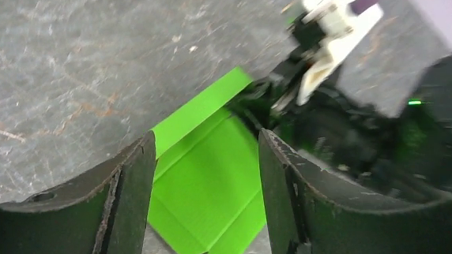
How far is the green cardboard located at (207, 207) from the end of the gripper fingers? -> about 17.0 centimetres
